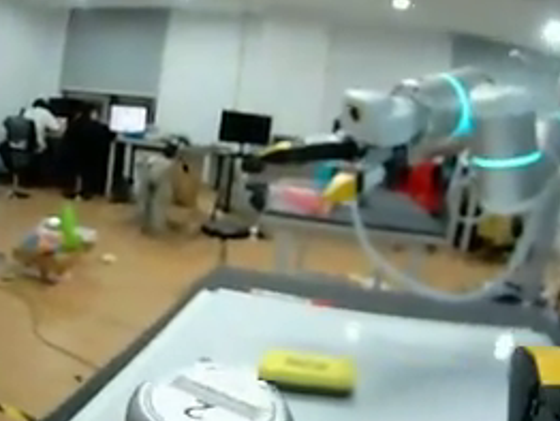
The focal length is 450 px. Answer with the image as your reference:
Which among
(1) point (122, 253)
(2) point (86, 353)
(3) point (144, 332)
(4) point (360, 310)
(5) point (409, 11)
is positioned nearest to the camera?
(3) point (144, 332)

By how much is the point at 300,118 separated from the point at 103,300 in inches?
122.56

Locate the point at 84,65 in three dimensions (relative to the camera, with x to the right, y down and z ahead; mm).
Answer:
(-2385, -1738, 4957)

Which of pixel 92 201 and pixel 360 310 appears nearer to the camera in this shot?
pixel 360 310

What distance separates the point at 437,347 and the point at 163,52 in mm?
4946

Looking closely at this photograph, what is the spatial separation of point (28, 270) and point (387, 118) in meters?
2.647

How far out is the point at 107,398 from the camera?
1.314 feet

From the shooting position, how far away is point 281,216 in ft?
5.472

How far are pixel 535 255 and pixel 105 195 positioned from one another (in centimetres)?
447.8

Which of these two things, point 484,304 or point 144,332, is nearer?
point 144,332

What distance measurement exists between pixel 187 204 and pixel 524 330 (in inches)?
135.66

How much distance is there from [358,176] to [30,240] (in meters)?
2.389

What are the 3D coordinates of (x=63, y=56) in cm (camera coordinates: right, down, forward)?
(-273.5, -189.5, 500.7)

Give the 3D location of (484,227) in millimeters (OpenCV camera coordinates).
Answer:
(2113, 220, 4374)

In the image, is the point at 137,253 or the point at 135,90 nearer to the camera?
the point at 137,253

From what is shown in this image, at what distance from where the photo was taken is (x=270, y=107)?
4840 millimetres

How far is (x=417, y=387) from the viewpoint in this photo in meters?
0.506

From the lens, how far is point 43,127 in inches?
182.56

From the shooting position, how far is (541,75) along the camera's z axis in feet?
14.871

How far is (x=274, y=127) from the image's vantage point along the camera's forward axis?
4.860 meters

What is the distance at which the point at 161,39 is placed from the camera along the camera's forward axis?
190.71 inches

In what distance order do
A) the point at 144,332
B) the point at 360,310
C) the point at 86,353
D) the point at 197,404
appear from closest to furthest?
the point at 197,404 < the point at 144,332 < the point at 360,310 < the point at 86,353

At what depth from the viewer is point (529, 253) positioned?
7.073 feet
